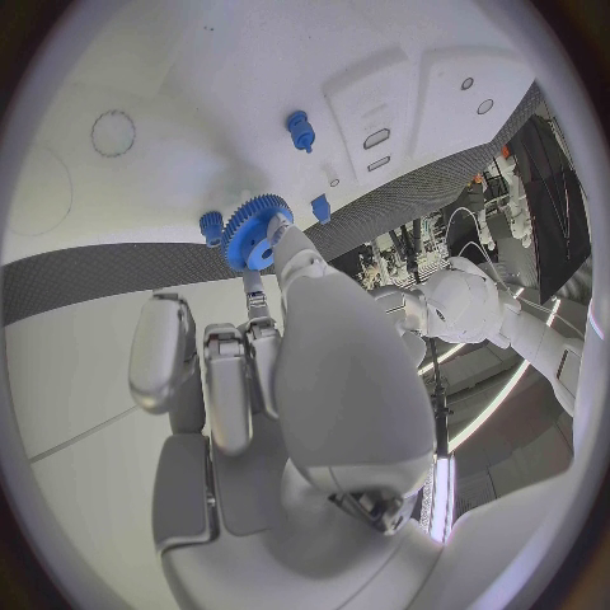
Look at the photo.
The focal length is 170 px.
How far away does the point at (211, 186) sit from the point where this was shot?
(A) 23.2 centimetres (B) 15.7 centimetres (C) 34.1 centimetres (D) 10.7 centimetres
=> D
How far back from the lens is the point at (422, 158)?
(A) 26.4 centimetres (B) 8.5 centimetres (C) 4.8 centimetres (D) 15.0 centimetres
=> D
What's the range from the camera to the point at (164, 228)?
(A) 24.9 centimetres (B) 2.8 centimetres (C) 12.1 centimetres (D) 5.8 centimetres
=> C
Give me the range from the camera to the point at (320, 155).
(A) 12.3 centimetres (B) 17.5 centimetres
=> A
Need depth of the point at (145, 252) from the camera.
(A) 13.8 centimetres (B) 35.9 centimetres (C) 57.9 centimetres (D) 22.3 centimetres
=> A
